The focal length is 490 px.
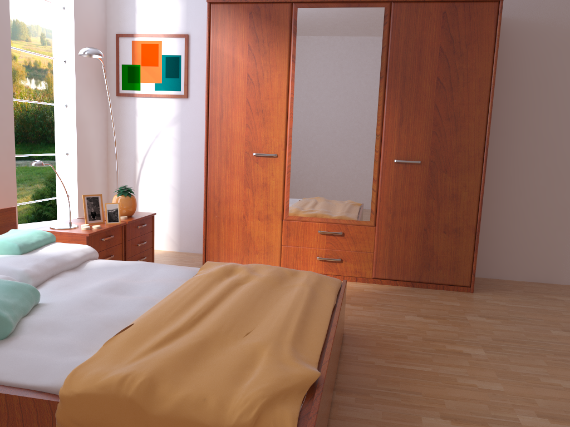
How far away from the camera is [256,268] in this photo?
2.61 meters

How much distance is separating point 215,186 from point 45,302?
185 centimetres

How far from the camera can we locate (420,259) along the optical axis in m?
3.54

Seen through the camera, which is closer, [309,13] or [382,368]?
[382,368]

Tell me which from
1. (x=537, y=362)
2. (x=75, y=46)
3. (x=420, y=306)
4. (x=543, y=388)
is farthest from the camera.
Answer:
(x=75, y=46)

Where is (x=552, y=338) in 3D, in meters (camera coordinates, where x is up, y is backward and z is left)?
(-0.69, -2.72, -1.47)

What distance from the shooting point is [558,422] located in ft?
6.16

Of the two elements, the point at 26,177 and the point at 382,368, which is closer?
the point at 382,368

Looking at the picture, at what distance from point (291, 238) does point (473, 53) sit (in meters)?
1.79

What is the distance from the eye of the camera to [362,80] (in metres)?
3.44

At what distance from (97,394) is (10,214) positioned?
1.96 m

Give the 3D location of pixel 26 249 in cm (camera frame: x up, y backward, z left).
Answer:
(-18, -249, 131)

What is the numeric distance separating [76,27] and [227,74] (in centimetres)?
127

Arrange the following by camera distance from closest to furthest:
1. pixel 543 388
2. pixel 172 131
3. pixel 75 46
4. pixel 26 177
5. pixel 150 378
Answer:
pixel 150 378 < pixel 543 388 < pixel 75 46 < pixel 172 131 < pixel 26 177

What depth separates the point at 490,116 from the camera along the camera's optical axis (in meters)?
3.32

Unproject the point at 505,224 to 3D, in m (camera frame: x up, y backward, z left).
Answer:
(-0.08, -3.84, -1.72)

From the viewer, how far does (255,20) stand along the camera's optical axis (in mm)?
3515

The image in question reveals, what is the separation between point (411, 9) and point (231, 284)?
2266 mm

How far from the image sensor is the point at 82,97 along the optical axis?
12.9 feet

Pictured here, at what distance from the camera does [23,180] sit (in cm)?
546

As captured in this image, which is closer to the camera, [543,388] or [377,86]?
[543,388]

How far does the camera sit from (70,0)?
374 centimetres

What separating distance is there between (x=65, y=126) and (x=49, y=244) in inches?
60.9
